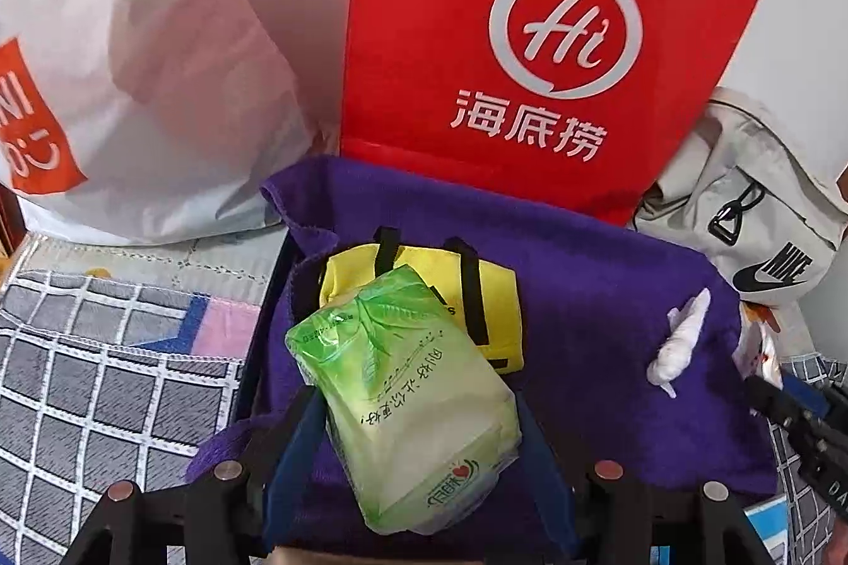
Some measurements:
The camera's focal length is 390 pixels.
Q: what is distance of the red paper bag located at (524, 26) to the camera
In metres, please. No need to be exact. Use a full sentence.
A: The z-distance from the camera to the red paper bag located at (524, 26) is 0.16 metres.
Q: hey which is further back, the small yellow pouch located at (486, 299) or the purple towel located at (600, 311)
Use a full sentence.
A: Measured from the camera, the farther of the small yellow pouch located at (486, 299) and the purple towel located at (600, 311) is the purple towel.
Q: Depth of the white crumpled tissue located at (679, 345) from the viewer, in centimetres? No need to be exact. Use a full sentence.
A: The distance from the camera to the white crumpled tissue located at (679, 345) is 21 centimetres.
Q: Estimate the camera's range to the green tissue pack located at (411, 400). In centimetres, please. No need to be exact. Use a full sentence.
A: Along the camera's viewing axis, the green tissue pack located at (411, 400) is 11 centimetres out.
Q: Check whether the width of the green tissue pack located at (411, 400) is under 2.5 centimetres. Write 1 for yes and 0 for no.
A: 0
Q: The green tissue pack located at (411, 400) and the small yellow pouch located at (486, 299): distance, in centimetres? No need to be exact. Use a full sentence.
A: A straight line from the green tissue pack located at (411, 400) to the small yellow pouch located at (486, 299) would be 11 centimetres long.
